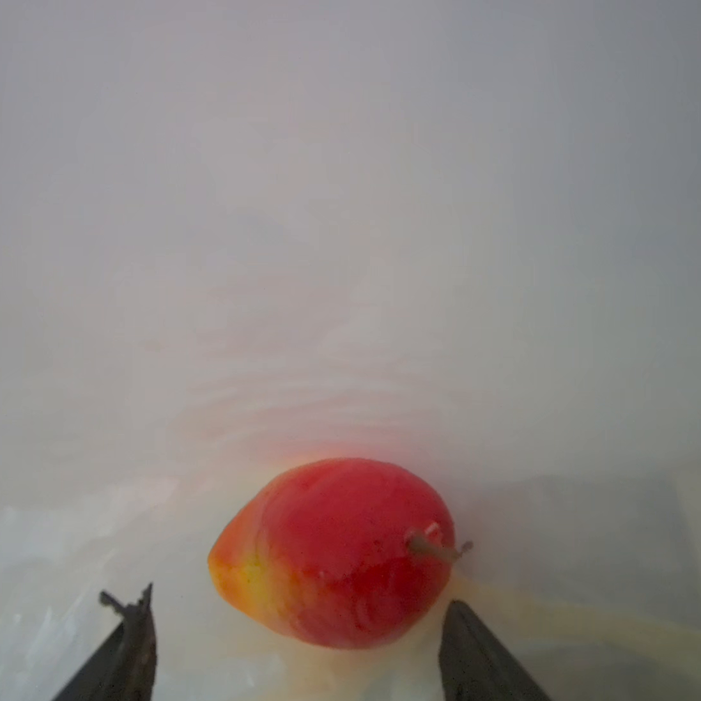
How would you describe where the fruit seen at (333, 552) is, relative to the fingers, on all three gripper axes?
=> 8 mm to the right, 6 mm up, 14 mm forward
